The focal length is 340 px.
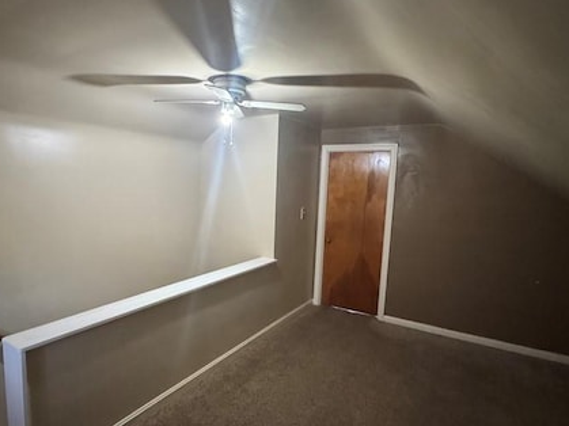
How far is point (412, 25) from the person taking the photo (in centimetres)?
121

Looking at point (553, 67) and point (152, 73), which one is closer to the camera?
point (553, 67)

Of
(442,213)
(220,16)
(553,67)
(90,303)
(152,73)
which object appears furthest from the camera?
(442,213)

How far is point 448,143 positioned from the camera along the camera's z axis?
11.7ft

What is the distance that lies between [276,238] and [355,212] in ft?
3.60

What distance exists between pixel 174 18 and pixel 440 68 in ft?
3.66

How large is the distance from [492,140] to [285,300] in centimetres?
236

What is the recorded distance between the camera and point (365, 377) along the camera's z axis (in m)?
2.76

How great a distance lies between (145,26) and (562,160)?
214 cm

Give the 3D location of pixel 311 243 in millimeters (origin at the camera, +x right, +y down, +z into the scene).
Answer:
(292, 381, 4184)

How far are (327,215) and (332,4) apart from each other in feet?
10.1

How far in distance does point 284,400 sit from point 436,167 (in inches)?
104

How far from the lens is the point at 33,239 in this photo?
8.07 ft

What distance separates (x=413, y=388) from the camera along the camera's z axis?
2667mm

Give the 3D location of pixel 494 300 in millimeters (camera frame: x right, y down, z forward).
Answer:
(1942, 838, 3439)

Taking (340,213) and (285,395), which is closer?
(285,395)

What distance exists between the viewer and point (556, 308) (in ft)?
10.7

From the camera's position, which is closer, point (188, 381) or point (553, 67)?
point (553, 67)

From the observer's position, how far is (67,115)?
2546 mm

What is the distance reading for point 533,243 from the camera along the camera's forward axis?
330cm

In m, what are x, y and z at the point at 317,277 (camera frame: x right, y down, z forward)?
(0.37, 0.81, 4.27)

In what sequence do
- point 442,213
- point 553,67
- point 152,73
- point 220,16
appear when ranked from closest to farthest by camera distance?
1. point 553,67
2. point 220,16
3. point 152,73
4. point 442,213

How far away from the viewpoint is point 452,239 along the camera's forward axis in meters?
3.58
